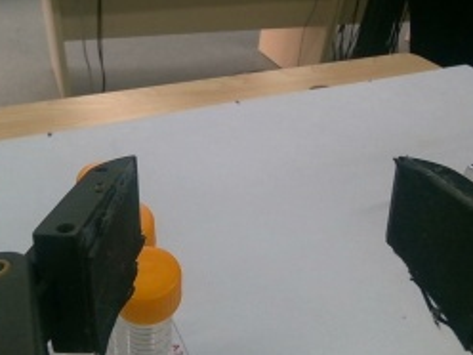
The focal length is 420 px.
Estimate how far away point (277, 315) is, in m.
0.253
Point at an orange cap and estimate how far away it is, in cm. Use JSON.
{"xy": [151, 306], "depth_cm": 11.4}
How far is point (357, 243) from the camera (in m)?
0.307
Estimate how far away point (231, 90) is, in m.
0.526
